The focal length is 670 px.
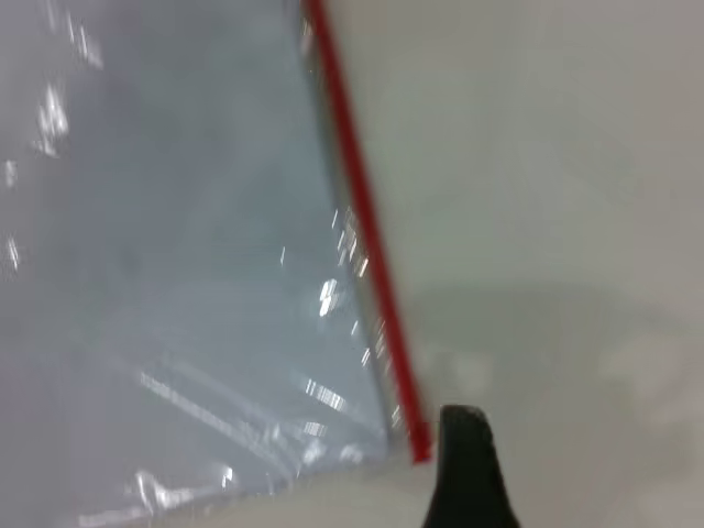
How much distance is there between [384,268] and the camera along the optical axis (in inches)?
13.14

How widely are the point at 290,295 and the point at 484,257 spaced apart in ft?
0.32

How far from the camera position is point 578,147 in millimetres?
332

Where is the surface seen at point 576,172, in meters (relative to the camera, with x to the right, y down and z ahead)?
(0.114, -0.048, 0.332)

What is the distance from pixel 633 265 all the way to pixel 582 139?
6.7cm

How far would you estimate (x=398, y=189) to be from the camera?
0.34 m

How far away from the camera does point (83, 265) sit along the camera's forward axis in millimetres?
339

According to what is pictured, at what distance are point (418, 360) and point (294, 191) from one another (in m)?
0.10

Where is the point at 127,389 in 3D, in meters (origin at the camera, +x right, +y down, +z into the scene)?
(-0.109, 0.060, 0.335)

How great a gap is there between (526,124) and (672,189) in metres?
0.08

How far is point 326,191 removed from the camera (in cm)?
33.6

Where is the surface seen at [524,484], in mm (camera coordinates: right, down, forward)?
(86, 104, 327)

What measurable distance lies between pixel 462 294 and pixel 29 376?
22.0cm

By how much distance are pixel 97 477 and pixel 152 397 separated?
4.7 centimetres

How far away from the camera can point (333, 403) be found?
331 mm

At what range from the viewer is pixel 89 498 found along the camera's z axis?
1.090ft

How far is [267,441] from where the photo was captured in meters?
0.33

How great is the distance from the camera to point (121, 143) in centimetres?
34.1
